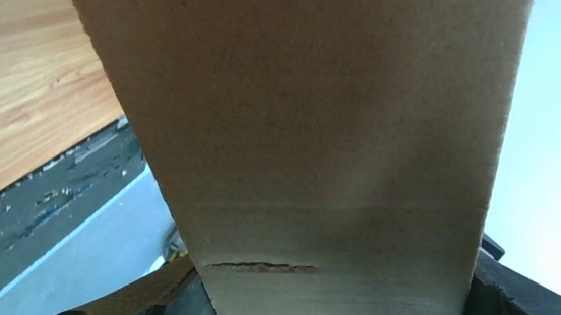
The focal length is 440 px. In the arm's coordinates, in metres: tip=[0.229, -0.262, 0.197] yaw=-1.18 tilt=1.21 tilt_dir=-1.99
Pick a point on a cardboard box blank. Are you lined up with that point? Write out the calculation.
Cardboard box blank: at (305, 45)
Going straight down, the gripper lands: left of the picture
Error right in the picture: about 0.032 m
Error up in the picture: about 0.089 m
Picture right, in the arm's axes = (cos(yaw), sin(yaw)) = (cos(-1.18), sin(-1.18)) = (0.381, -0.925)
Picture up, in the arm's axes = (-sin(yaw), cos(yaw)) = (0.925, 0.381)
Move = error right * picture right + error up * picture up = 0.032 * (0.381, -0.925) + 0.089 * (0.925, 0.381) = (0.095, 0.004) m
Target = tip + move = (0.229, -0.262) + (0.095, 0.004) = (0.324, -0.258) m
Distance to move = sqrt(0.095^2 + 0.004^2) = 0.095 m
Lined up (within 0.02 m)? 0.095 >= 0.02, so no
